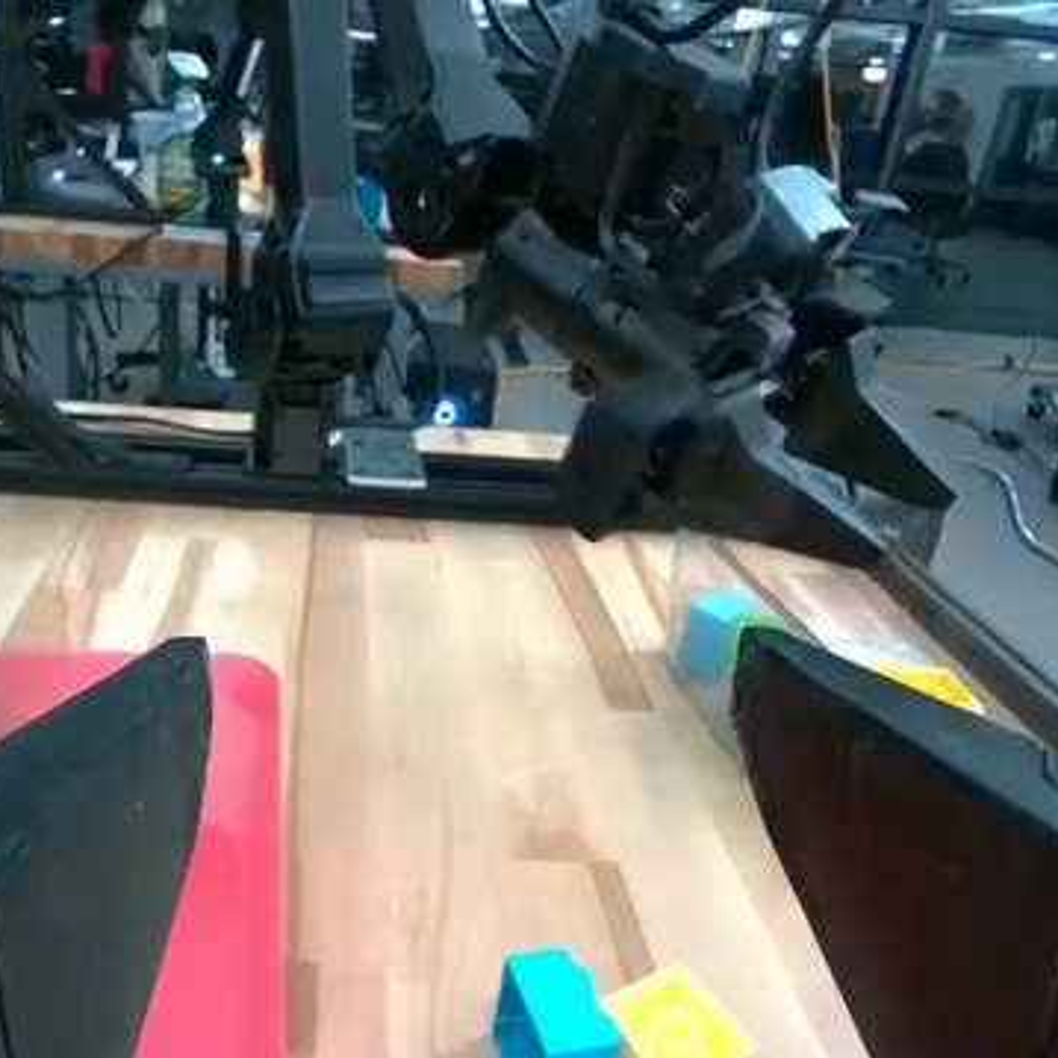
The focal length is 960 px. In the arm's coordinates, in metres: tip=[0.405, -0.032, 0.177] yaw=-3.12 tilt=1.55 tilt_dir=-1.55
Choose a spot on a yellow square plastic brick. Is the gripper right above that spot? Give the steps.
Yellow square plastic brick: at (691, 1018)
Where the gripper would land: below the picture
Offset right in the picture ≈ 0.081 m
Offset up in the picture ≈ 0.103 m
Picture right, in the arm's axes = (cos(yaw), sin(yaw)) = (cos(-3.12), sin(-3.12)) = (-1.000, -0.022)
Picture up, in the arm's axes = (-sin(yaw), cos(yaw)) = (0.022, -1.000)
Move = offset right · picture right + offset up · picture up = 0.081 · (-1.000, -0.022) + 0.103 · (0.022, -1.000) = (-0.079, -0.105) m
Target = tip + move = (0.405, -0.032) + (-0.079, -0.105) = (0.326, -0.137) m
Length of the move = √((-0.079)² + (-0.105)²) = 0.131 m
Lined up (within 0.02 m)? 0.131 ≥ 0.02, so no
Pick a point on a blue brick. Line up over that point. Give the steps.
Blue brick: at (534, 1000)
Where the gripper would land: below the picture
Offset right in the picture ≈ 0.035 m
Offset up in the picture ≈ 0.098 m
Picture right, in the arm's axes = (cos(yaw), sin(yaw)) = (cos(-3.12), sin(-3.12)) = (-1.000, -0.022)
Picture up, in the arm's axes = (-sin(yaw), cos(yaw)) = (0.022, -1.000)
Move = offset right · picture right + offset up · picture up = 0.035 · (-1.000, -0.022) + 0.098 · (0.022, -1.000) = (-0.033, -0.099) m
Target = tip + move = (0.405, -0.032) + (-0.033, -0.099) = (0.372, -0.131) m
Length of the move = √((-0.033)² + (-0.099)²) = 0.104 m
Lined up before the move (within 0.02 m)? 0.104 ≥ 0.02, so no
